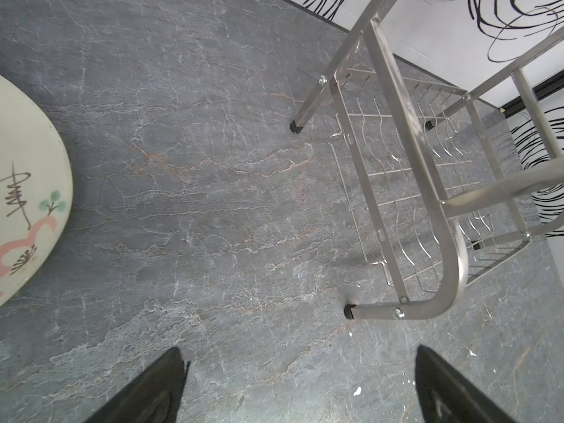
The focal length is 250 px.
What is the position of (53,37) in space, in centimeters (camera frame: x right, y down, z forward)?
(-20.5, -14.7, 24.5)

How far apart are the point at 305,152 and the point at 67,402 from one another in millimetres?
300

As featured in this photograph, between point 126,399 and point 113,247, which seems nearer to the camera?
point 126,399

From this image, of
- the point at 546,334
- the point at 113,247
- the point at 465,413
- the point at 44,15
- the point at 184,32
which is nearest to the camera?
the point at 465,413

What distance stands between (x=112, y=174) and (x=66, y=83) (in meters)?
0.09

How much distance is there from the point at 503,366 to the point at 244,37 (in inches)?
23.89

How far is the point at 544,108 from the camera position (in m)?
0.62

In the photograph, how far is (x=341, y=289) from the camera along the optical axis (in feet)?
0.95

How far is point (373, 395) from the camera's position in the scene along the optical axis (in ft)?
0.88

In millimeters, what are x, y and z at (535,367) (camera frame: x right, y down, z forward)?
(451, 259, 399)

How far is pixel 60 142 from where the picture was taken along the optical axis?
0.20 m

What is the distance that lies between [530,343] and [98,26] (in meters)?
0.77

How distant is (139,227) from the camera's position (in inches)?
8.92

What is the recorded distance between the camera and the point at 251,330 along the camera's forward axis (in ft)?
0.78

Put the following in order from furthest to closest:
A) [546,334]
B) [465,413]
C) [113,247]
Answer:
[546,334] → [113,247] → [465,413]

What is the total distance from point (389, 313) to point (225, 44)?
34.6 cm

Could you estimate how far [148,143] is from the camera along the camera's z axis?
24.9 cm

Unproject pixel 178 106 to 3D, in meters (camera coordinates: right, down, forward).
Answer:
(-0.107, -0.103, 0.272)

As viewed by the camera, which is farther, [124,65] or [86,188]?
[124,65]

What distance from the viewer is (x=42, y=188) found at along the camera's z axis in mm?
199

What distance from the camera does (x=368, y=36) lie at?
0.655 ft

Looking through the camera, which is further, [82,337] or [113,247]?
[113,247]

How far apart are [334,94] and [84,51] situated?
241 millimetres
